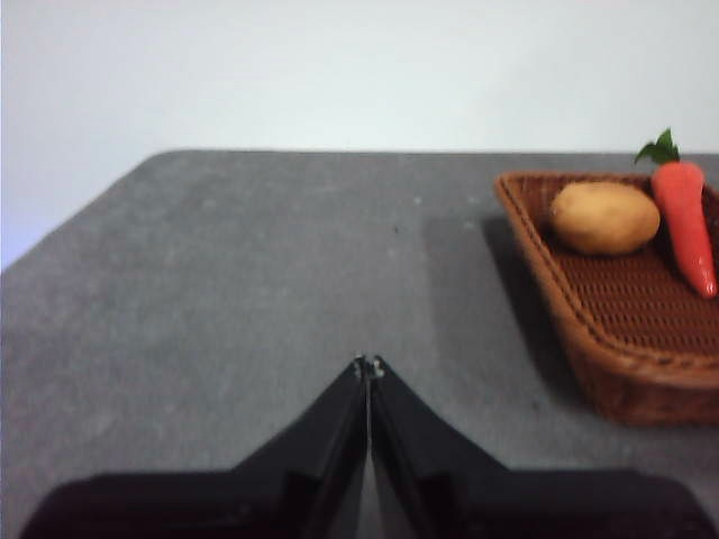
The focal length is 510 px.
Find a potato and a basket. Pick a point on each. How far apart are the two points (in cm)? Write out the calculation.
Potato: at (606, 217), depth ~ 40.4 cm
Basket: at (629, 304), depth ~ 37.1 cm
Offset in the image plane ~ 6.7 cm
Depth offset = 40.4 - 37.1 = 3.3 cm
Distance = sqrt(offset in the image plane**2 + depth offset**2) = sqrt(6.7**2 + 3.3**2) = 7.5 cm
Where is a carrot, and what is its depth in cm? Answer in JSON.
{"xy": [685, 219], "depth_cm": 40.9}
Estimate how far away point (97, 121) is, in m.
0.712
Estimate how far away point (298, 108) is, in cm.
70.0
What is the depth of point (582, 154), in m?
0.728
